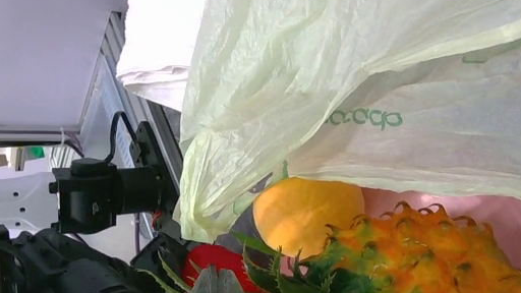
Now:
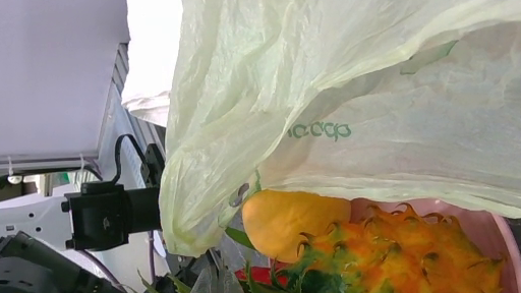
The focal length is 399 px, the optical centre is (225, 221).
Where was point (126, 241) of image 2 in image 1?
[114, 223]
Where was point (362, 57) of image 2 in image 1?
[441, 39]
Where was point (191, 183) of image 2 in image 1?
[219, 165]
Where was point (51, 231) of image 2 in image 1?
[36, 212]
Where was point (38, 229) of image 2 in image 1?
[22, 209]
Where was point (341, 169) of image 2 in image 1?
[386, 160]
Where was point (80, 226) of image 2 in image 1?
[68, 209]
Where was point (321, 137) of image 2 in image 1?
[364, 125]
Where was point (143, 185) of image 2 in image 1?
[132, 165]
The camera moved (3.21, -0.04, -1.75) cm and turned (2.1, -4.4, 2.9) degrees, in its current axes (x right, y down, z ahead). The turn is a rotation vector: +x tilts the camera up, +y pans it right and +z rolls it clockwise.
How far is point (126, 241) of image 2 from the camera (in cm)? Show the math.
Match in image 1: (114, 223)
Lens distortion: small
Without the rotation = (114, 223) rotated by (-2.1, 4.4, -2.9) degrees = (147, 242)
Disparity in x = 147 - 126 = 21 px
Pixels from centre = 147 - 225 = -78 px
Depth = (focal length * move right - pixels from centre * move ahead) / disparity = (399 * 3.21 - (-78) * (-1.75)) / 21 = (1280.79 - 136.5) / 21 = 1144.29 / 21 = 54.5 cm
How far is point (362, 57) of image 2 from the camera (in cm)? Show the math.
Match in image 1: (441, 39)
Lens distortion: small
Without the rotation = (441, 39) rotated by (-2.1, 4.4, -2.9) degrees = (469, 37)
Disparity in x = 469 - 362 = 107 px
Pixels from centre = 469 - 225 = 244 px
Depth = (focal length * move right - pixels from centre * move ahead) / disparity = (399 * 3.21 - 244 * (-1.75)) / 107 = (1280.79 - (-427)) / 107 = 1707.79 / 107 = 16.0 cm
